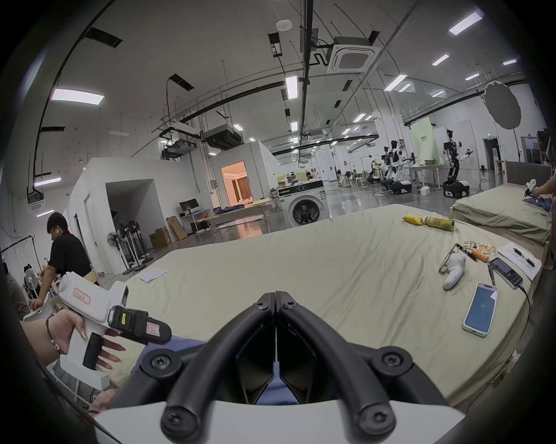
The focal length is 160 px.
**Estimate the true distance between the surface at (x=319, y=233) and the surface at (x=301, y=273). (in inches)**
Approx. 15.4 inches.

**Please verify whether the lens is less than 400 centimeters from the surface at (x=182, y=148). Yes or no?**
No.

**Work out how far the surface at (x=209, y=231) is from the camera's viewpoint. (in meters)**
Approx. 5.690 meters.

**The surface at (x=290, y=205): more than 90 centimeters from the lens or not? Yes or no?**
Yes.

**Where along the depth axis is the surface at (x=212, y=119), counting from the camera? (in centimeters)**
Approx. 682.2 centimeters.

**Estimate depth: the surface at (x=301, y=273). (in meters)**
Approx. 0.562 meters.

